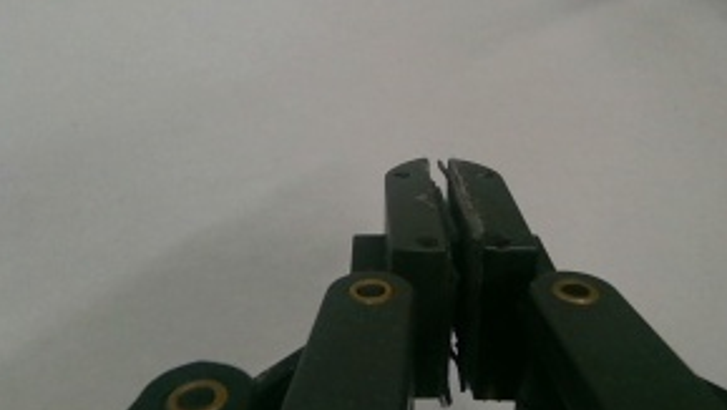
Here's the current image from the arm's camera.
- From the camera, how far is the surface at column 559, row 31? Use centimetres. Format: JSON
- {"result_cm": 23.9}
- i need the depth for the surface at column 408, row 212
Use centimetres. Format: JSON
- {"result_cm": 9.1}
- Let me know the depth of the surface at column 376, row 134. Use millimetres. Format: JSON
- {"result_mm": 175}
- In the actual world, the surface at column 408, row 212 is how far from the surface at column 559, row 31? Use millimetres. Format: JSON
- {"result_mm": 186}
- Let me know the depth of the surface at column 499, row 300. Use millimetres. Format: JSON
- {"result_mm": 80}
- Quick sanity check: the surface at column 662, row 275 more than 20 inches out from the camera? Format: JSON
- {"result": false}
